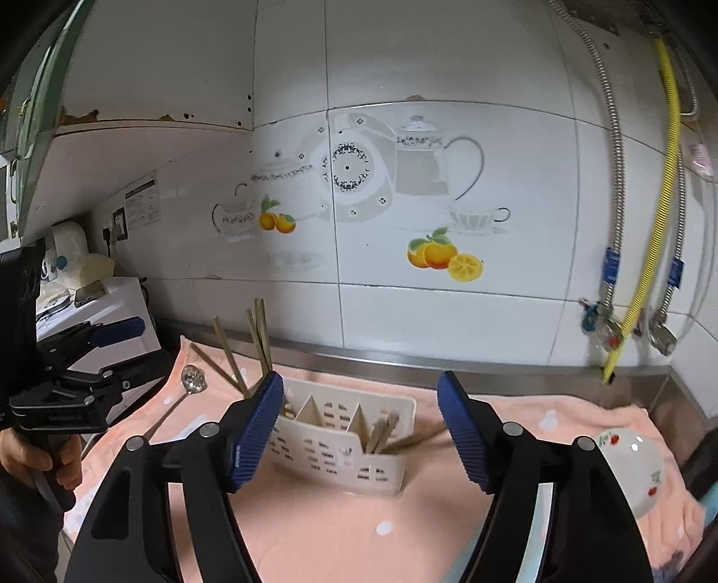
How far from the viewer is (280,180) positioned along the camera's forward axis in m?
0.36

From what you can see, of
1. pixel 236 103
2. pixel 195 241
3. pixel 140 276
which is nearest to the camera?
pixel 236 103

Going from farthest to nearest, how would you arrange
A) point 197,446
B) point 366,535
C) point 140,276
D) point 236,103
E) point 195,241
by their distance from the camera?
1. point 140,276
2. point 195,241
3. point 236,103
4. point 366,535
5. point 197,446

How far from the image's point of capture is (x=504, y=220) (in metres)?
0.30

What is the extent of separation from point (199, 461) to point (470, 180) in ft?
1.16

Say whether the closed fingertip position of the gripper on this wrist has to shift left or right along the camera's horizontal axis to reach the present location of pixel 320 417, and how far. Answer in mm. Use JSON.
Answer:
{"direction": "left", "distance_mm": 50}

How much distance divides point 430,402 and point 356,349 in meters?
0.14

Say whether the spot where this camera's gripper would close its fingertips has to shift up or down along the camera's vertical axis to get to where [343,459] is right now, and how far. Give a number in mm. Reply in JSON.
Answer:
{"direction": "down", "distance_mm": 133}

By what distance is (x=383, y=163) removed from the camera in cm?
31.3

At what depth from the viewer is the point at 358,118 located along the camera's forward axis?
0.29 m

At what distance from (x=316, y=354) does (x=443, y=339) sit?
0.653ft

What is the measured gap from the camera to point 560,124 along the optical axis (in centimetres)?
21.7

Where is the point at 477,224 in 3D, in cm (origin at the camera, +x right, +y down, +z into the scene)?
(14.9, -10.0, 31.0)

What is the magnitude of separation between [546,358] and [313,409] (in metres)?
0.35

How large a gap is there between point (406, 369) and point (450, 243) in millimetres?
189

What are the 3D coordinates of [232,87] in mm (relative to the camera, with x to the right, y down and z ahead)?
(-177, -308, 268)

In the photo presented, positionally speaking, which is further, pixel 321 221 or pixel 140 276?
pixel 140 276

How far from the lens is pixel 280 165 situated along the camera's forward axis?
0.35 m

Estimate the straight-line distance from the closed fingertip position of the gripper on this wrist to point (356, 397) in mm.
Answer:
194

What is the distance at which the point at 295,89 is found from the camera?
29.6 centimetres

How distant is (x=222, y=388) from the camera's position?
1.641 ft

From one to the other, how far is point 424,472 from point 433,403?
4.20 inches

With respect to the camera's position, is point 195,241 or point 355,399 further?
point 195,241

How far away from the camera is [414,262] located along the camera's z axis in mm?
355

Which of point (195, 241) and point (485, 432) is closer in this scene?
point (485, 432)

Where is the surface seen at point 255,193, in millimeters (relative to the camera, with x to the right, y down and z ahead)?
(-157, -171, 380)

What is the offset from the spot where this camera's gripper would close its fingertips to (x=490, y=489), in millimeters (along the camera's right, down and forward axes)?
(38, 18, -68)
